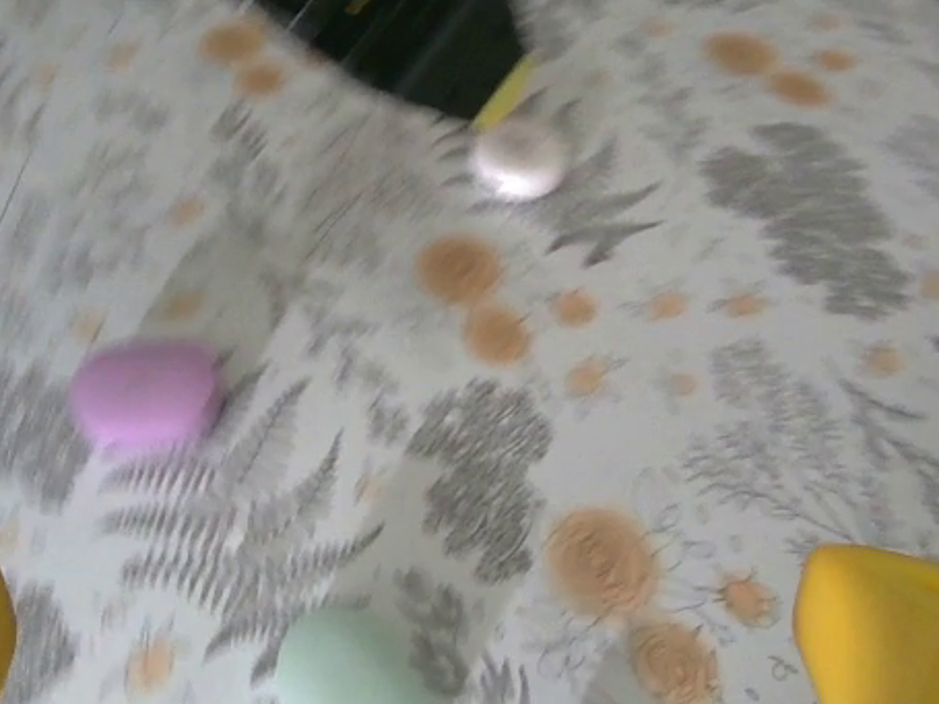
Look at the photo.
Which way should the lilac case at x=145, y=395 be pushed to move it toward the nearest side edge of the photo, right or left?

Left

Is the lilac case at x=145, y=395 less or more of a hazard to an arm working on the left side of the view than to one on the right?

More

